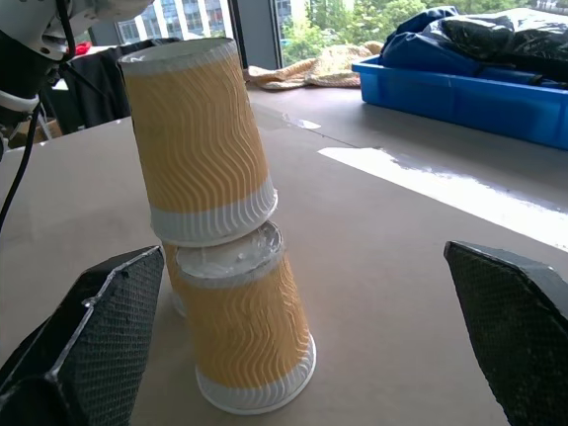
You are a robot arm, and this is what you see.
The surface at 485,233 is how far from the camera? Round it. 29cm
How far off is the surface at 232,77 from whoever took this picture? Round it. 15cm
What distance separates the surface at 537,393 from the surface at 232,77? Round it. 13cm
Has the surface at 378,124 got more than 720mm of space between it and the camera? no
